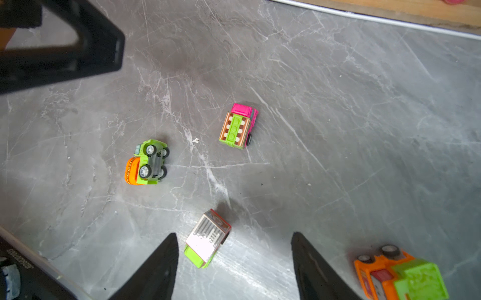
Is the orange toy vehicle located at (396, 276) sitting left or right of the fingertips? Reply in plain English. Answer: Aligning the TCP with the orange toy vehicle located at (396, 276) requires a shift to the right.
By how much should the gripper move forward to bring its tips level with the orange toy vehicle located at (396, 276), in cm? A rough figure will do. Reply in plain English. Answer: In the pointing direction, the distance still to close between the jaws and the orange toy vehicle located at (396, 276) is 1 centimetre.
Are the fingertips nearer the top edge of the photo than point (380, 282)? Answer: Yes.
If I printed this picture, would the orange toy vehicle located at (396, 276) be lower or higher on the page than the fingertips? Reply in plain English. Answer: The orange toy vehicle located at (396, 276) is lower in the picture.
